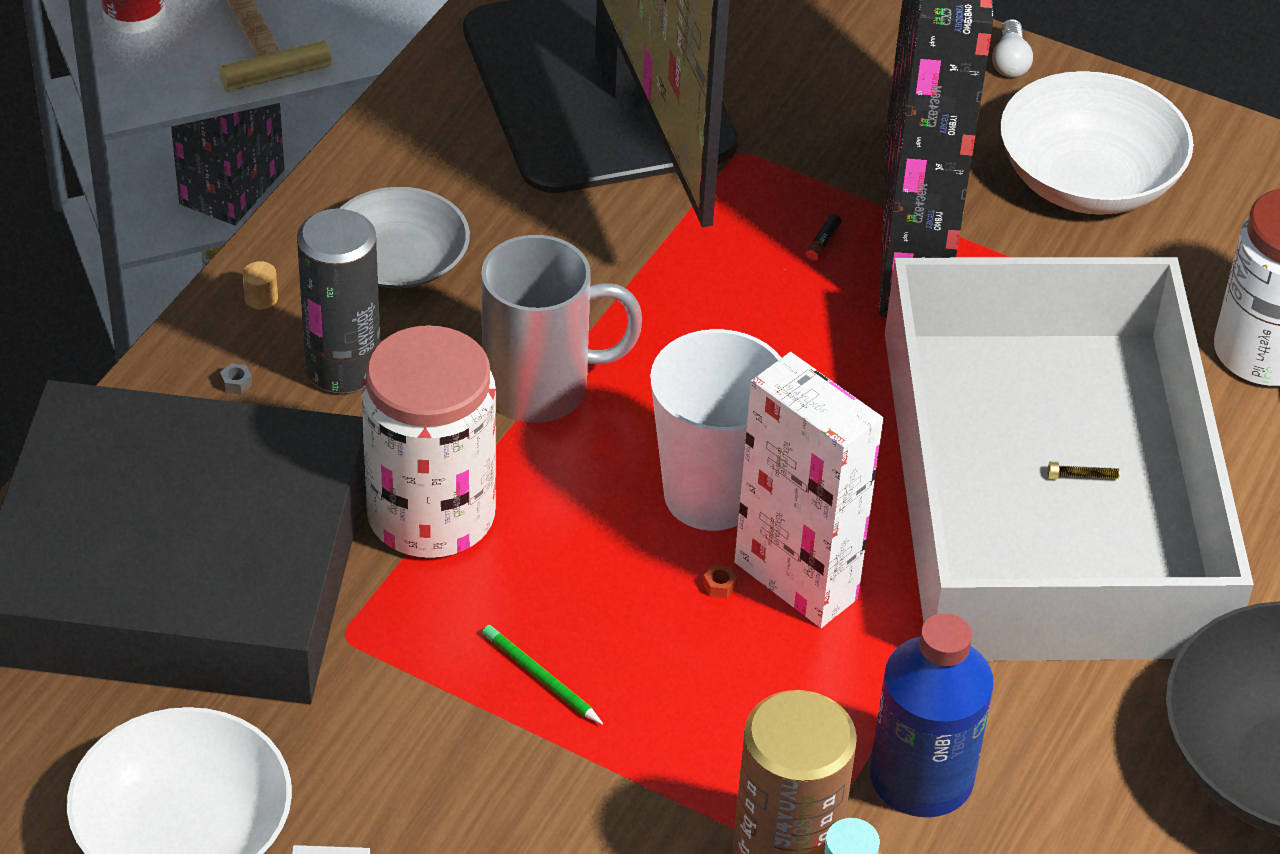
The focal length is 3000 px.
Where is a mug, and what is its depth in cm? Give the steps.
Location: (544, 326)
Opposite edges: (562, 240), (562, 416)
Size in pixels = 416 − 240 = 176 px
True size ≈ 12.3 cm
Distance from the camera = focal length × true size / size in pixels = 3000 × 12.3 / 176 = 209.7 cm
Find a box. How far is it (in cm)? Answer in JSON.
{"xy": [931, 128], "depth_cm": 203.2}
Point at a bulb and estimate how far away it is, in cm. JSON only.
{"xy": [1012, 51], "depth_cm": 233.1}
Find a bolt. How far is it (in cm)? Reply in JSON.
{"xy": [1081, 471], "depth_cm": 205.7}
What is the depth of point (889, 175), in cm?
219.1
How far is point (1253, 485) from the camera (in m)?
2.07
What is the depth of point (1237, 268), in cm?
208.5
